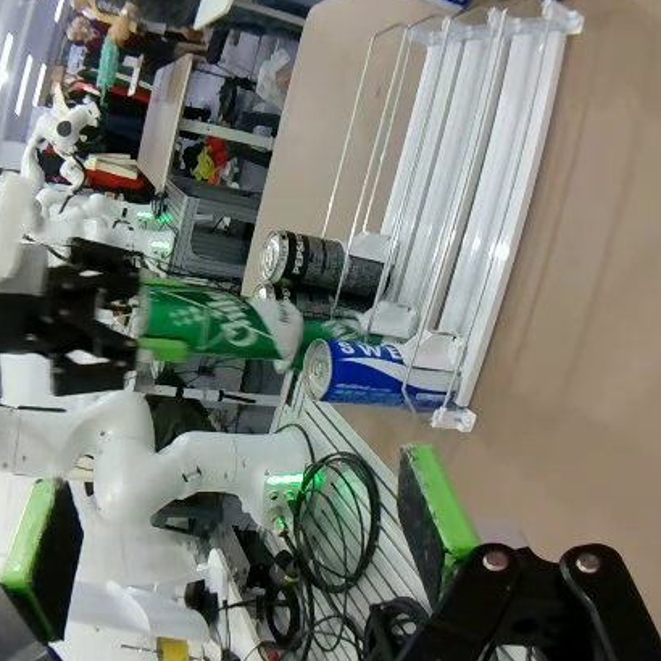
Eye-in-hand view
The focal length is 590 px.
Q: What would you say the width of the green can at x=207, y=321 is? Roughly is fine.
A: 5cm
Q: Could you estimate how far the green can at x=207, y=321 is from the camera? Roughly is fine.
A: That's 46cm.
Q: What's the overall length of the green can at x=207, y=321? Roughly is fine.
A: close to 14cm
